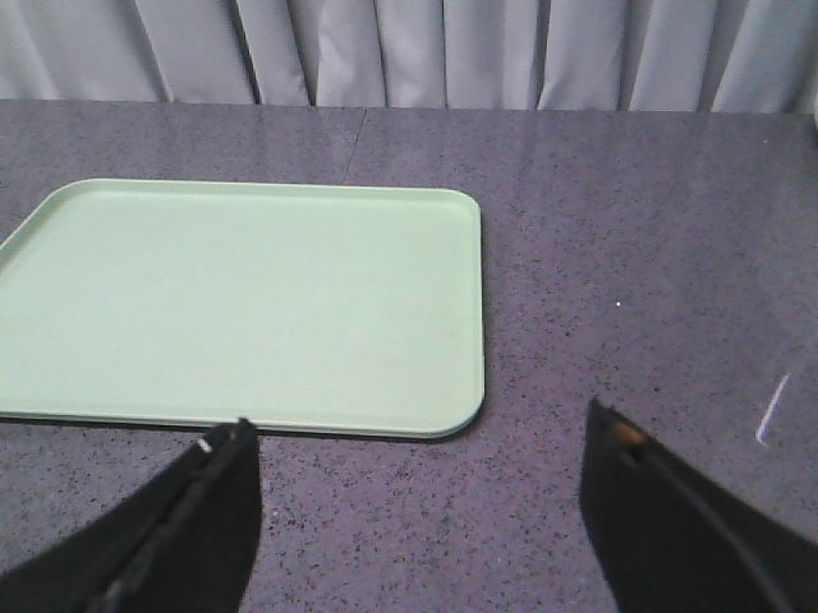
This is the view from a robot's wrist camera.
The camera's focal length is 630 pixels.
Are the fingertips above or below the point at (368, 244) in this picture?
below
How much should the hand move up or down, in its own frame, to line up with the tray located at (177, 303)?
96 mm down
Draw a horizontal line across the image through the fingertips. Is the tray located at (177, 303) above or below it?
above
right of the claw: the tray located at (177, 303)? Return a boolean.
false
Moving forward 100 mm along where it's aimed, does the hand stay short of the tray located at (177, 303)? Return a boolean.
true
